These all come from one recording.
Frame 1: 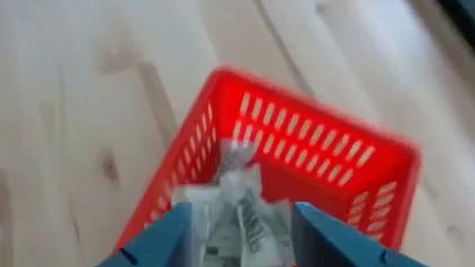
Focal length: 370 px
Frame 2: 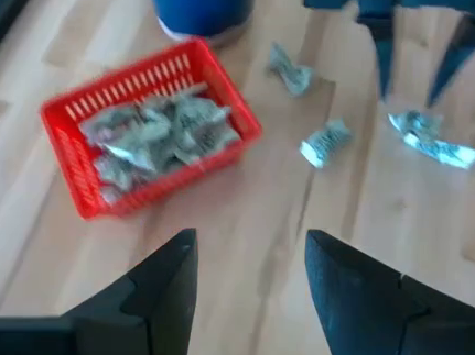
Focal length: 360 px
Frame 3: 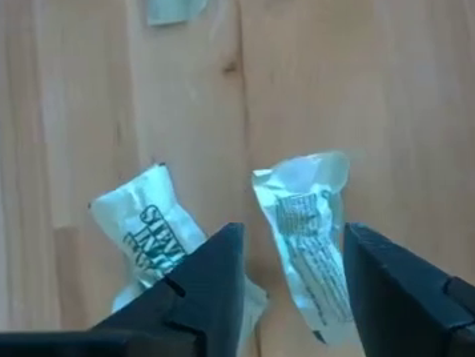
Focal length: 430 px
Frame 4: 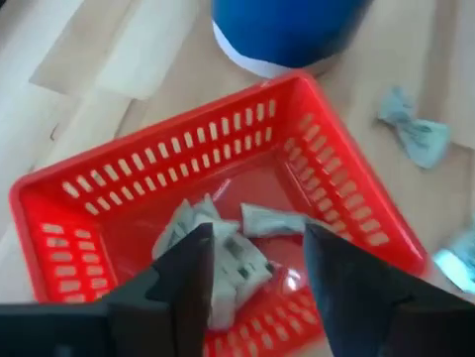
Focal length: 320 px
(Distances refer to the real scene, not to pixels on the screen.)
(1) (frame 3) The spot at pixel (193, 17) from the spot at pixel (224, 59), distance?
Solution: approximately 0.7 inches
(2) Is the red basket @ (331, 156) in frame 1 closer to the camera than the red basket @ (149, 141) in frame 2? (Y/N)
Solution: Y
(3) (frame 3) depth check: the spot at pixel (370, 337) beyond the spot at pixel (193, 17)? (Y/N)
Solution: N
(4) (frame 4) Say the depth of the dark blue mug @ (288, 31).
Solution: approximately 7.1 inches
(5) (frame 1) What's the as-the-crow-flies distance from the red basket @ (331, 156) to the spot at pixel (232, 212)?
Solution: approximately 2.5 inches
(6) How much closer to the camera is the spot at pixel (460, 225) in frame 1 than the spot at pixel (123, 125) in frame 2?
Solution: 3.5 inches
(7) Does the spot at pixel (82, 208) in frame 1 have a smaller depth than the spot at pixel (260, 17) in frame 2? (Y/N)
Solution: Y
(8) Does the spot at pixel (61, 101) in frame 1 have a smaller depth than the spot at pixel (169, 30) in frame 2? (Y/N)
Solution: Y
